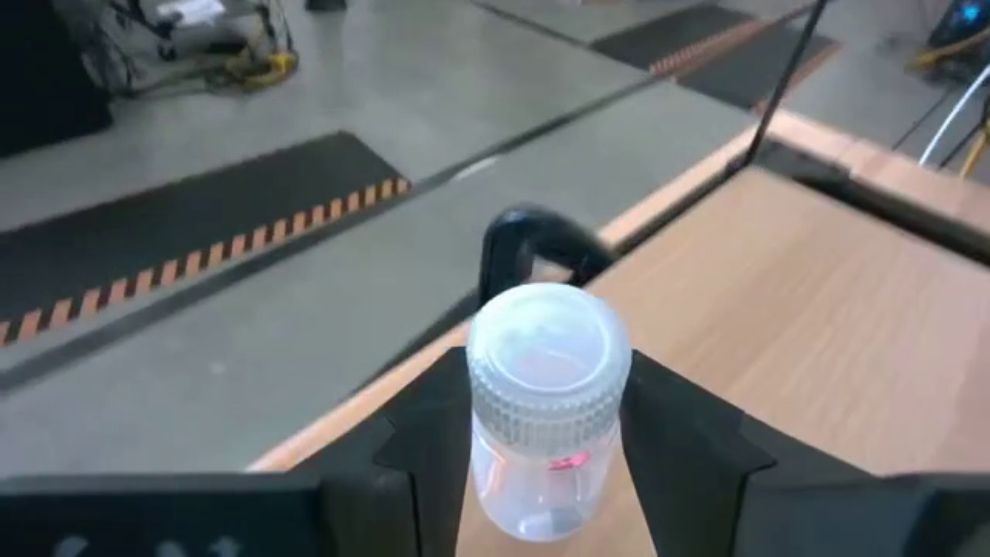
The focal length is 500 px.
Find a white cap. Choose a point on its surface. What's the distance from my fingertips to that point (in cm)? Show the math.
Where the fingertips would meet: pixel (545, 370), depth ≈ 11.0 cm
White cap: pixel (548, 342), depth ≈ 10.4 cm
Forward = object depth - fingertip depth = 10.4 - 11.0 = -0.6 cm
Right of the fingertips ≈ 0.0 cm
Down from the fingertips ≈ -0.7 cm
Straight-line distance = √(forward² + right² + down²) = √((-0.6)² + 0.0² + (-0.7)²) = 0.9 cm
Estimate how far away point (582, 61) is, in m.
2.55
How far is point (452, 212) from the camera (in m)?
1.63
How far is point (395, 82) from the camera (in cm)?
229.8
